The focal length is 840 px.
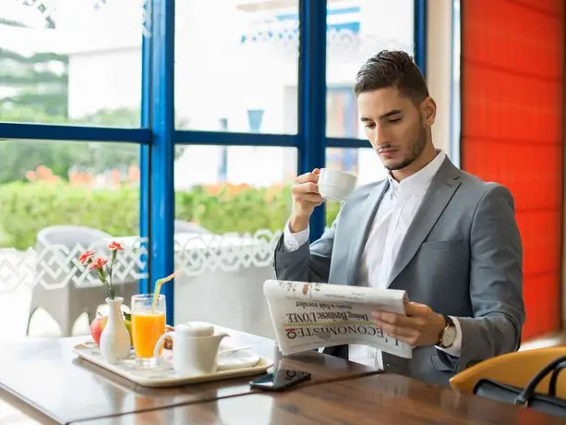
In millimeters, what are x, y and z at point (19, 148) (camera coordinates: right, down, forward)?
(-856, -209, 2732)

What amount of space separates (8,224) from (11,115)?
35 cm

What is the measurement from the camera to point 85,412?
4.72 feet

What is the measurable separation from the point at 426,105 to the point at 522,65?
277 cm

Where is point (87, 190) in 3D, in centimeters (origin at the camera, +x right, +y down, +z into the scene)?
(-68, -8, 291)

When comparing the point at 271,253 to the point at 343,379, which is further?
the point at 271,253

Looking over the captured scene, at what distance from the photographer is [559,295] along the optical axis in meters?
5.18

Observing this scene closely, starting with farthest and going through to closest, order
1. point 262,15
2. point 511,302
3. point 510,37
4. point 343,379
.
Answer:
point 510,37
point 262,15
point 511,302
point 343,379

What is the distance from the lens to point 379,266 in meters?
2.23

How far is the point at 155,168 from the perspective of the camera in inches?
121

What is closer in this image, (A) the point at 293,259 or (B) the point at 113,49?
(A) the point at 293,259

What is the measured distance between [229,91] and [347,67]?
2.39 ft

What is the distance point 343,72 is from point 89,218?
147cm

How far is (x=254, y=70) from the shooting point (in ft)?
11.3

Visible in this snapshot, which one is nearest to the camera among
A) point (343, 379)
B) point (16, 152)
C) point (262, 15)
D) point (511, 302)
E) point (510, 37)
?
point (343, 379)

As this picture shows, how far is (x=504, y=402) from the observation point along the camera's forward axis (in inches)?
59.7

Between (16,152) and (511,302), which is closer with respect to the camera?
(511,302)

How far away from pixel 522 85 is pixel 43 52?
293 centimetres

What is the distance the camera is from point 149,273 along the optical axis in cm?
307

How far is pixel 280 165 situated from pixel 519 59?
1.89 metres

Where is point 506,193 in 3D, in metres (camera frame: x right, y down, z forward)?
(0.57, -0.05, 2.15)

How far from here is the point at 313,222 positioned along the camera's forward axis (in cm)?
364

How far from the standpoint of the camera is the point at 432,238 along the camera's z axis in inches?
83.7
